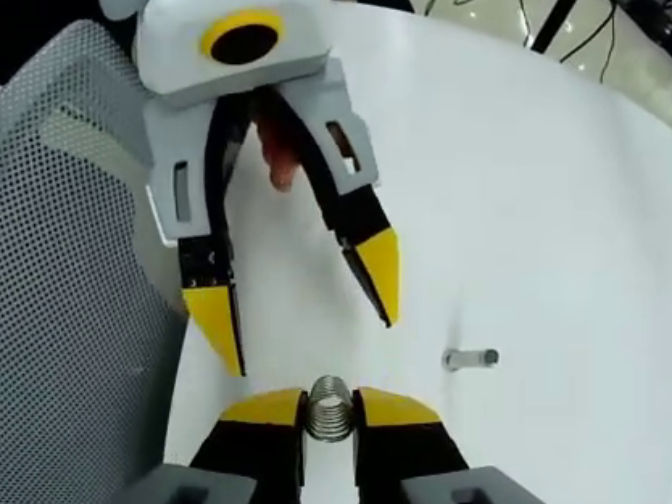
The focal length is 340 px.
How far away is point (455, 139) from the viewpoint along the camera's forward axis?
0.966 feet

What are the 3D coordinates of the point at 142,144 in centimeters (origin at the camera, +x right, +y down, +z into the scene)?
(-13.3, -7.4, 20.0)

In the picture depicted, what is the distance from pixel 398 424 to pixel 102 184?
0.678 ft

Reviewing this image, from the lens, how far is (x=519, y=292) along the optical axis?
25.0cm

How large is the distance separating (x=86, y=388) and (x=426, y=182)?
30.5cm

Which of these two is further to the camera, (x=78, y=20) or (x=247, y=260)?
(x=247, y=260)

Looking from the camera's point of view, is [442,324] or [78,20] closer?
[78,20]

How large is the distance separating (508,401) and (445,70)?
0.335 m

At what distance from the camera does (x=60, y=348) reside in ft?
0.508

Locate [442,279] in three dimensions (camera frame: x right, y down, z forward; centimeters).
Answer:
(8.0, 2.1, 24.9)

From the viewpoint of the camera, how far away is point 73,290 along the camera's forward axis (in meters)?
0.164

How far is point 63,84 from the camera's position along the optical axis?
12.4cm

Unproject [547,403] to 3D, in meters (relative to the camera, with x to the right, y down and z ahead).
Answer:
(0.174, 0.124, 0.220)

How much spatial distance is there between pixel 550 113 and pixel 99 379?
0.511 m

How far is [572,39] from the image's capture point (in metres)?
1.349

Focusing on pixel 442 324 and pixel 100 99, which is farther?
pixel 442 324

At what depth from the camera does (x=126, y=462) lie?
198mm

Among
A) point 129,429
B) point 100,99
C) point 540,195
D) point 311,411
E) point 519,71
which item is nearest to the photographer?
point 311,411

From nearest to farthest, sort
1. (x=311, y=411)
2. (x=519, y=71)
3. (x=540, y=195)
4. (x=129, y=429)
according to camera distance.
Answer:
1. (x=311, y=411)
2. (x=129, y=429)
3. (x=540, y=195)
4. (x=519, y=71)

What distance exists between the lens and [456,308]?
0.242 metres

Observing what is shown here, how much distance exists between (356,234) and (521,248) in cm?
18.7

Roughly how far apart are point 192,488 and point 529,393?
0.259m

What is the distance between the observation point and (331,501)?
190 millimetres
